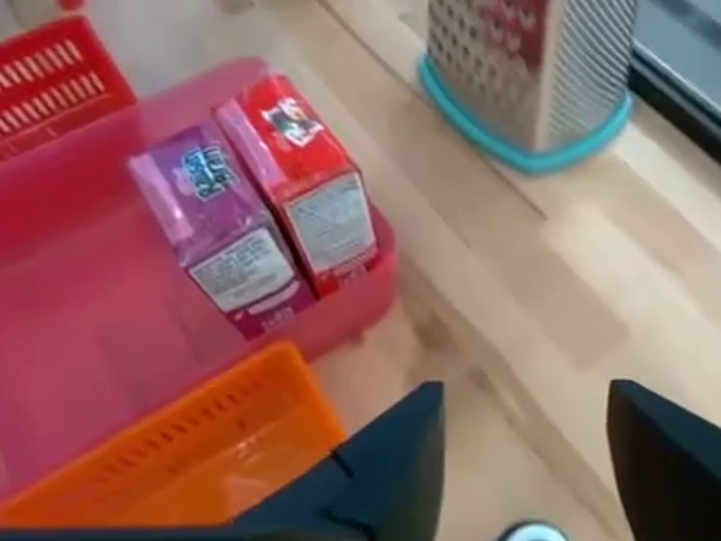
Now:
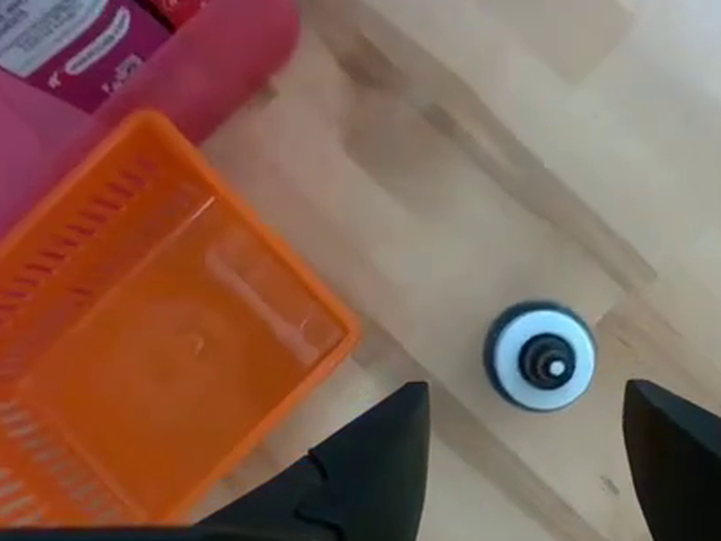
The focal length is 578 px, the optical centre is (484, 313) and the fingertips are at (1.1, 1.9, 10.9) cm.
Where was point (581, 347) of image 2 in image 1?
out of view
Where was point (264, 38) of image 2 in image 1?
[368, 306]
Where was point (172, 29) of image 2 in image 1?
[317, 297]
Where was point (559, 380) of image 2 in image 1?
out of view
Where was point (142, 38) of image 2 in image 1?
[300, 299]
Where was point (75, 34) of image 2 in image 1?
[266, 292]
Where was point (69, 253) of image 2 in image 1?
[190, 431]
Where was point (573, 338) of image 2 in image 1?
out of view
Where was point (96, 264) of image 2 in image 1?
[201, 443]
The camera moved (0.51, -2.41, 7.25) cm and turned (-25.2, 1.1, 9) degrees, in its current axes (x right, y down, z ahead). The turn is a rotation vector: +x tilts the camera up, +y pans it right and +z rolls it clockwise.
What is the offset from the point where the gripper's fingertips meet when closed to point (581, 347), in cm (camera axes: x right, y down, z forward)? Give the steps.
Same point in image 1: out of view, so can't triangulate
Depth by eye ≈ 15.5 cm
Right of the camera = (x − centre x) × depth ÷ focal length = (581 − 484) × 15.5 ÷ 578 = 2.6 cm
Down from the camera = (y − centre y) × depth ÷ focal length = (347 − 313) × 15.5 ÷ 578 = 0.9 cm
From the fingertips = (right, down, depth) − fingertips = (2.6, 0.9, 15.5) − (1.1, 1.9, 10.9) = (1.5, -1.0, 4.6) cm
Would closing now pinch that exact spot? no
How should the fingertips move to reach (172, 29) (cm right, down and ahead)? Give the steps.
Same point in image 1: (317, 297)
Lens distortion: small
Without the rotation = (317, 297) rotated by (25.2, -1.1, -9) degrees = (264, 54)
Parallax in x = 264 − 172 = 92 px
Pixels from centre = 264 − 484 = -220 px
Depth = (focal length × move right − pixels from centre × move ahead) ÷ parallax = (578 × 0.51 − (-220) × 7.25) ÷ 92 = (294.78 − (-1595)) ÷ 92 = 1889.78 ÷ 92 = 20.5 cm
Right of the camera ≈ -11.2 cm
Down from the camera ≈ -10.2 cm
From the fingertips = (right, down, depth) − fingertips = (-11.2, -10.2, 20.5) − (1.1, 1.9, 10.9) = (-12.3, -12.1, 9.6) cm
Would closing now pinch that exact spot? no
